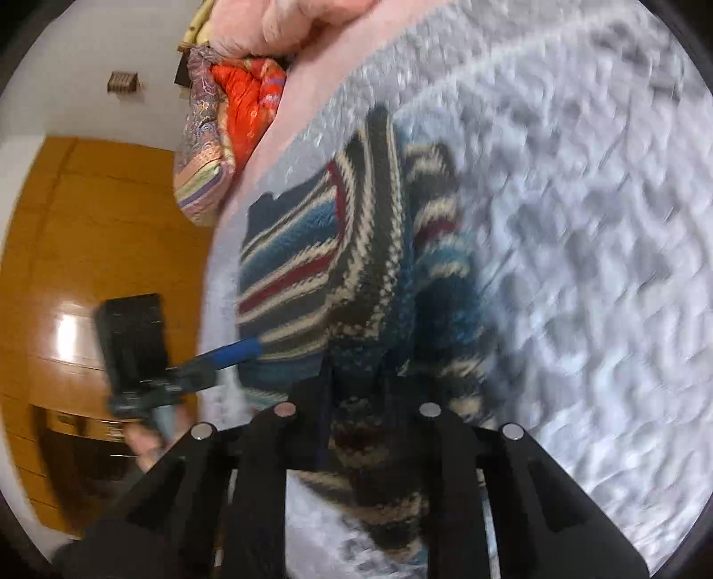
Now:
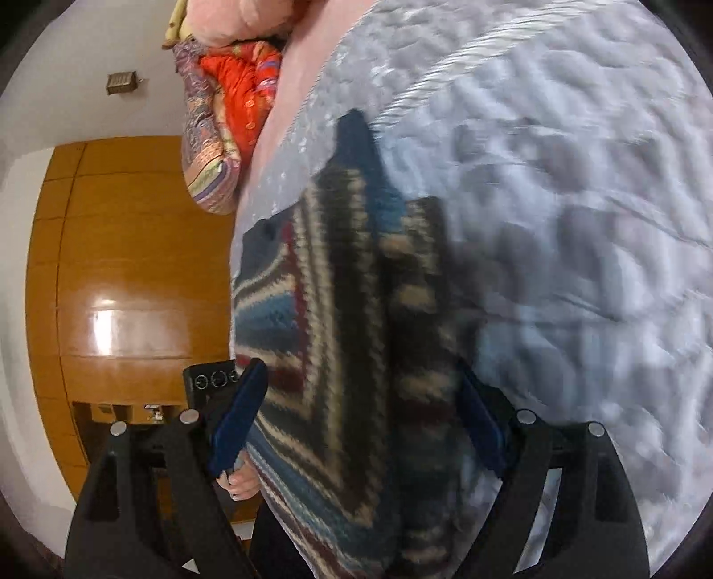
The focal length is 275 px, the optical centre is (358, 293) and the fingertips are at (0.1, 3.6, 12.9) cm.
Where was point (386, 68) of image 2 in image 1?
[409, 74]
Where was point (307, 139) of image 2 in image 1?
[324, 134]
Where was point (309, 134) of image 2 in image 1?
[325, 130]
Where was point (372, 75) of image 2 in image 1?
[397, 80]
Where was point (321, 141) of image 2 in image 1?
[340, 132]
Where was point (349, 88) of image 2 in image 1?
[373, 90]
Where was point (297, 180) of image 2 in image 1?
[308, 167]
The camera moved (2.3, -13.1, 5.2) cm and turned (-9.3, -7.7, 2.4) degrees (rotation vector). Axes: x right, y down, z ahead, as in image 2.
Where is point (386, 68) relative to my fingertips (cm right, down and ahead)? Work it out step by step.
Same point in image 1: (409, 74)
Lens distortion: too large to triangulate
Depth ≈ 13.3 cm
Right of the camera ≈ 1.8 cm
Down from the camera ≈ -14.7 cm
From the fingertips = (right, down, depth) − fingertips = (1.8, -14.7, 13.3) − (0.1, 3.6, 12.9) = (1.7, -18.3, 0.4) cm
If I closed now, would that point be between the fingertips? no
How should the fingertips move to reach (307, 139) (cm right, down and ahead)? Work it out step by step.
Same point in image 1: (324, 134)
Lens distortion: too large to triangulate
Depth ≈ 26.5 cm
Right of the camera ≈ -5.6 cm
Down from the camera ≈ -17.0 cm
From the fingertips = (right, down, depth) − fingertips = (-5.6, -17.0, 26.5) − (0.1, 3.6, 12.9) = (-5.7, -20.6, 13.6) cm
If I closed now, would that point be between the fingertips? no
